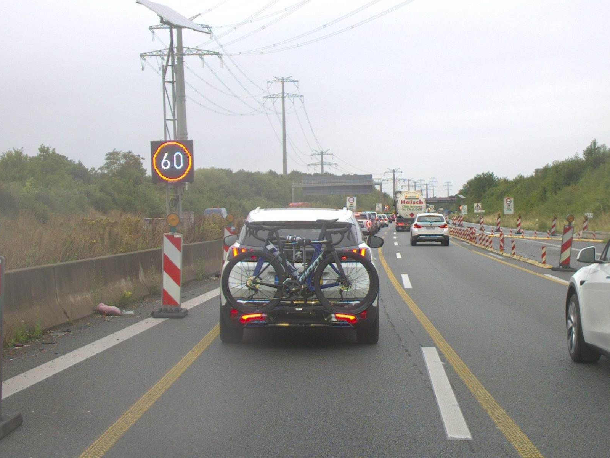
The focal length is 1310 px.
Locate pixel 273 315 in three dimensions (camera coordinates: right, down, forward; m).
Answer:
(-0.32, 0.89, 13.51)

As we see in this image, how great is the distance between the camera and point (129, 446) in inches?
335

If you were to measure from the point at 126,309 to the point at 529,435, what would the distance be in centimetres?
1070

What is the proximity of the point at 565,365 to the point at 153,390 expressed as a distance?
4.25 meters

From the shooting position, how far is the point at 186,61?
115 feet

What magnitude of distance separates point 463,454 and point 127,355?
6345mm

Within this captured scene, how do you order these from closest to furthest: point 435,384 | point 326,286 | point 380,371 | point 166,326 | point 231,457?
point 231,457, point 435,384, point 380,371, point 326,286, point 166,326

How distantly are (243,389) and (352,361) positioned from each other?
2444mm

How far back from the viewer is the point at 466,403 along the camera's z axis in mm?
10505

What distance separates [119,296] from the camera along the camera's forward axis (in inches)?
761

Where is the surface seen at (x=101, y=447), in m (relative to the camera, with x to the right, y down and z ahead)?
(-1.32, 1.40, 8.48)

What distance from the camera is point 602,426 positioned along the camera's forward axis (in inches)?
370

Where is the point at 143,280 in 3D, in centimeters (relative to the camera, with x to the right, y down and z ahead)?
(-276, 88, 2229)

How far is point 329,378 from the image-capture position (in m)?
12.1

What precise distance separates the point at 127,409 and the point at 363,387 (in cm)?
223

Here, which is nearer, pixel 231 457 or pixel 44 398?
pixel 231 457

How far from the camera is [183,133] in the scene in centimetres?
3505

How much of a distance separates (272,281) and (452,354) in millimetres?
2098

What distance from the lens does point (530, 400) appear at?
10.5 meters

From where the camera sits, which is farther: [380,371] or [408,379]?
[380,371]

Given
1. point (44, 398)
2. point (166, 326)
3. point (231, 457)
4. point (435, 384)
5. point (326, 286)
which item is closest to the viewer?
point (231, 457)

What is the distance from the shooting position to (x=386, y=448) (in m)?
8.50

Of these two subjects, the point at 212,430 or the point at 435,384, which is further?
the point at 435,384
